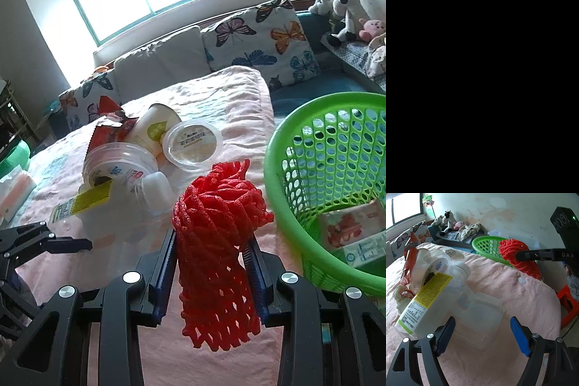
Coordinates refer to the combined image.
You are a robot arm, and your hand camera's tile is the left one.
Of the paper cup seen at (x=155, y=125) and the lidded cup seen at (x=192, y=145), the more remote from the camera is the paper cup.
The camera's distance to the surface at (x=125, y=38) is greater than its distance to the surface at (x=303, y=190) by 130 centimeters.
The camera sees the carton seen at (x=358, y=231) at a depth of 29 centimeters.
